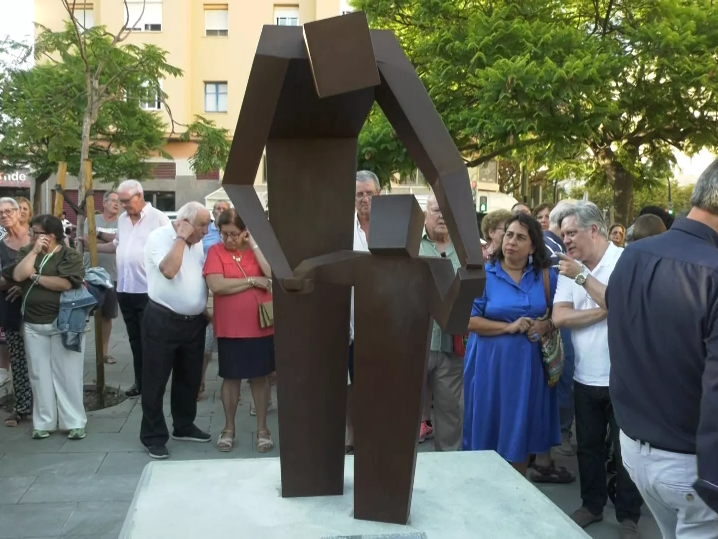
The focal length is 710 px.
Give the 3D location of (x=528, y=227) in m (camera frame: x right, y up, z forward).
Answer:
(1.01, 0.25, 4.20)

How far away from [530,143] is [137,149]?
9.00 m

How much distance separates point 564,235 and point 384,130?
997 centimetres

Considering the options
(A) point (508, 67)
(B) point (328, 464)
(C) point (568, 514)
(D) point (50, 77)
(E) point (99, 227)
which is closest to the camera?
(B) point (328, 464)

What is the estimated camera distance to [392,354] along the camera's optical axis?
2772 millimetres

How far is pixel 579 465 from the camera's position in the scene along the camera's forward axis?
4.04m

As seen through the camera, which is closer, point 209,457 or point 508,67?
point 209,457

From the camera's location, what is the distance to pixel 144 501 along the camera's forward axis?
9.76 ft

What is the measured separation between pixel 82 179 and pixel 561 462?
15.8 ft

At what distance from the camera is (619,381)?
8.15 ft

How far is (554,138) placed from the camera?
486 inches

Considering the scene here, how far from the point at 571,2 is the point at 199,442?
13.0 meters

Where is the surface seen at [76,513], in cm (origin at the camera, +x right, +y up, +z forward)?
(-167, -144, 420)

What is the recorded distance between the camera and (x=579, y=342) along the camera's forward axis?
4019 mm

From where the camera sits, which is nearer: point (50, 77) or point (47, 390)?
point (47, 390)

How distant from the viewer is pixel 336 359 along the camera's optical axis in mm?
3034

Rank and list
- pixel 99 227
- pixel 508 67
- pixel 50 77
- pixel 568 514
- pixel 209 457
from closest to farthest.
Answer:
pixel 568 514 → pixel 209 457 → pixel 99 227 → pixel 508 67 → pixel 50 77

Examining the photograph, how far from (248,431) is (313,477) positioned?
2.90m

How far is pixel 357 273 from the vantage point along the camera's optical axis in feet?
9.12

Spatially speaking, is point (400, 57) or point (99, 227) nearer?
point (400, 57)

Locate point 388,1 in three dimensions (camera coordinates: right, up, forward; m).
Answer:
(0.64, 5.78, 15.23)

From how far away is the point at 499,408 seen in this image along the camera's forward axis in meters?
4.19

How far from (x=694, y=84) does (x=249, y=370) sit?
1030 cm
